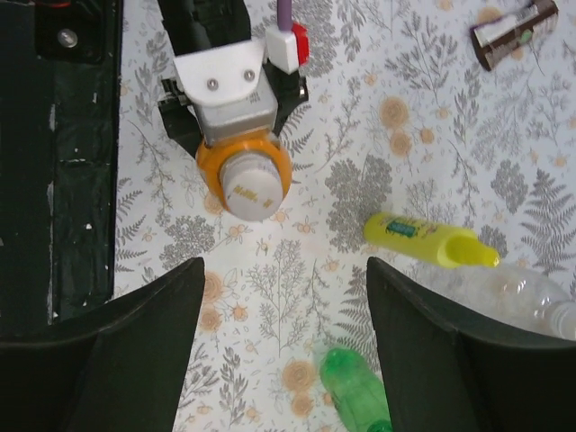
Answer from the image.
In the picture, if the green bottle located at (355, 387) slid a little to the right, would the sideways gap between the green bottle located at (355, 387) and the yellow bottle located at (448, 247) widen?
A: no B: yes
A
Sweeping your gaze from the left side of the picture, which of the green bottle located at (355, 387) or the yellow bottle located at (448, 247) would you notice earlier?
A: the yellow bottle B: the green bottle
B
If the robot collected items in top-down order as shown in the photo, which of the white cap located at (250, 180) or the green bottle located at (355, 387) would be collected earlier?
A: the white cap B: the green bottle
A
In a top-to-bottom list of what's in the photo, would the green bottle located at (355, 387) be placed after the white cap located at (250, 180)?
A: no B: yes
B
